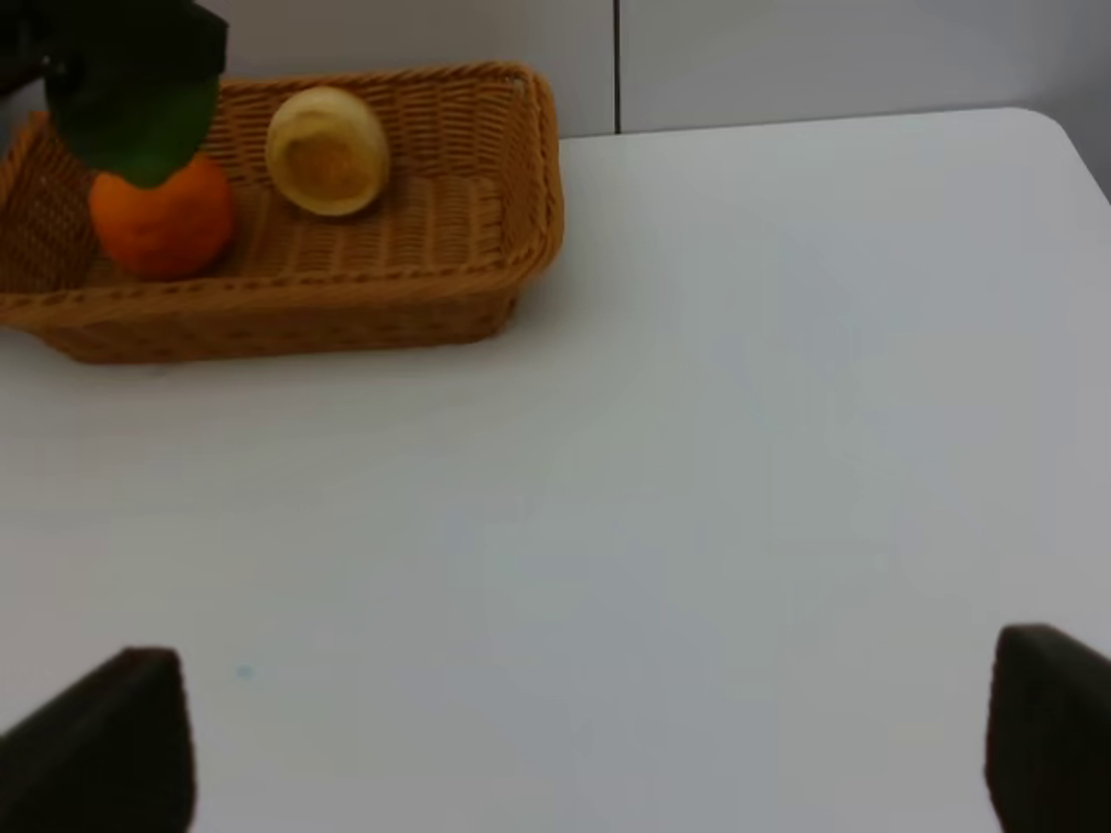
From the image, the width of the pale fruit is estimated at 6.5 centimeters.
Measured from the camera, the tan basket is 47.9 centimeters away.
The distance between the lens and the pale fruit is 56.6 centimeters.
